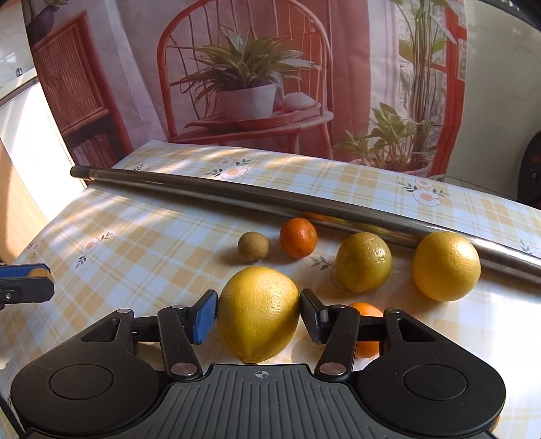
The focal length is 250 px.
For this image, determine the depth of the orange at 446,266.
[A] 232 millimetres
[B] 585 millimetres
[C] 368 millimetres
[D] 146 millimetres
[D] 146 millimetres
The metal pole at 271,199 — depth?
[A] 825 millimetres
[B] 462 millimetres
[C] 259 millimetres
[C] 259 millimetres
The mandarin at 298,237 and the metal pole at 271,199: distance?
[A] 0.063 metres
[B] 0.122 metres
[A] 0.063 metres
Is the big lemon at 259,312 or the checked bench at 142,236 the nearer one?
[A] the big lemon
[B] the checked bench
[A] the big lemon
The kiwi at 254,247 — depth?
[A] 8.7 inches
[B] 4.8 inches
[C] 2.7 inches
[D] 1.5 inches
[A] 8.7 inches
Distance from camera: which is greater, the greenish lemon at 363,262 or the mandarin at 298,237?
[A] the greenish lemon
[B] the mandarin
[B] the mandarin
